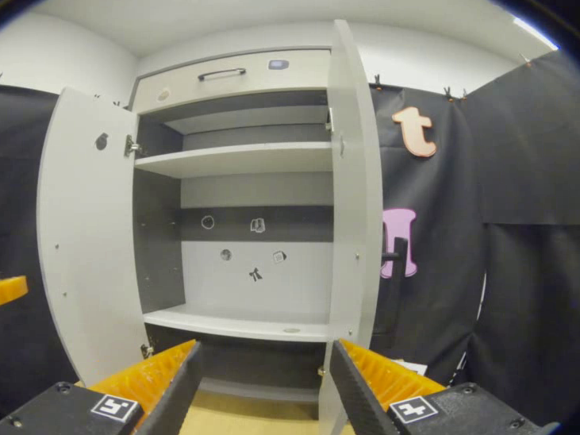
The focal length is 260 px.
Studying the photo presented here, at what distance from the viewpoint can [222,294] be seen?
806 millimetres

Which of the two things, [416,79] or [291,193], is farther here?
[416,79]

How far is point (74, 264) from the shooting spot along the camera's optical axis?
1.170 ft

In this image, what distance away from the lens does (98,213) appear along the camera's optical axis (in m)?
0.431

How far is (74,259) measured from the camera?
1.173ft

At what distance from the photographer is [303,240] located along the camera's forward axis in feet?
2.652

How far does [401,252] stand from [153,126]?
701 mm

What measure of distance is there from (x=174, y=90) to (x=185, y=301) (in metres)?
0.771

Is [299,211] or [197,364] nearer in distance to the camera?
[197,364]

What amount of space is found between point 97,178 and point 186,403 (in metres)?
0.535

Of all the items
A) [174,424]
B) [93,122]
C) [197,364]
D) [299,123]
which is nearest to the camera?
[174,424]

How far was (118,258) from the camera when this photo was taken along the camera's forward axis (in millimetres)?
486

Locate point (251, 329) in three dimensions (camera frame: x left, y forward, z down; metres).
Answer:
(0.087, 0.534, 0.293)

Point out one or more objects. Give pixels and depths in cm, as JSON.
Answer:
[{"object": "shelves", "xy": [240, 160], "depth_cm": 59.1}]

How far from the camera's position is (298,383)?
1.975ft

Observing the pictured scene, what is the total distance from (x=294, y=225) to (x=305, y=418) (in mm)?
704

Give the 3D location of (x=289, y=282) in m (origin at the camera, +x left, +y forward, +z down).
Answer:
(0.000, 0.801, 0.241)

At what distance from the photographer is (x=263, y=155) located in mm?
545
